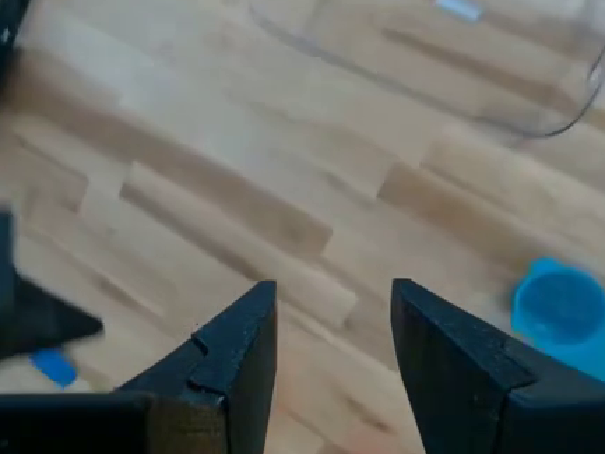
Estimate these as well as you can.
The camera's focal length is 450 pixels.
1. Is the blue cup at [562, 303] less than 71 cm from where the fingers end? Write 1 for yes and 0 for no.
1
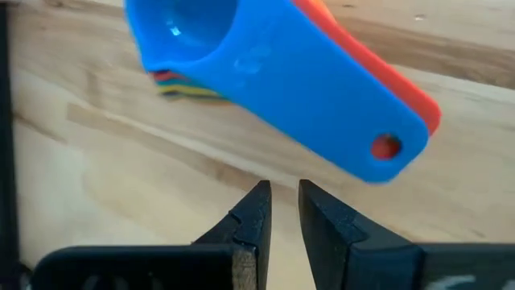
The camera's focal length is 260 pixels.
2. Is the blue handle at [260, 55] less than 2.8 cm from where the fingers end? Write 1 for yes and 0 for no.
0
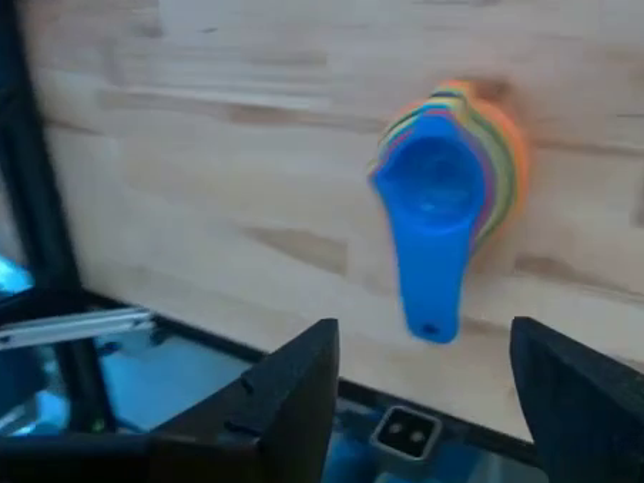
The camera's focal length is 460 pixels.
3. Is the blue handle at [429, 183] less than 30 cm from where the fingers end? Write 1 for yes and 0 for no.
1
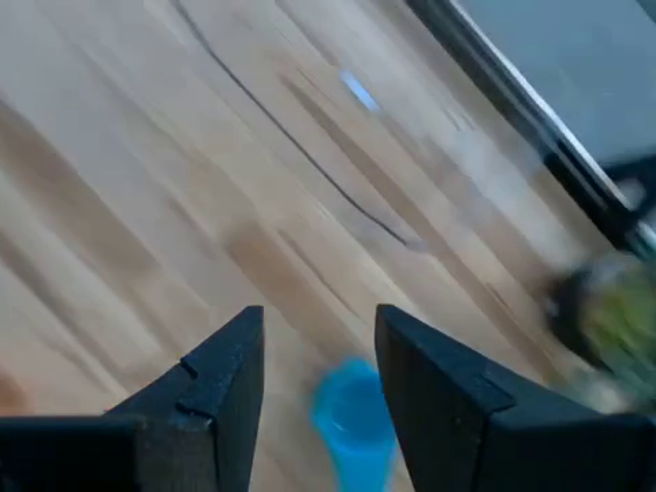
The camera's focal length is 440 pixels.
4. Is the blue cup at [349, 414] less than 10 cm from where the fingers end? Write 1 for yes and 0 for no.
0
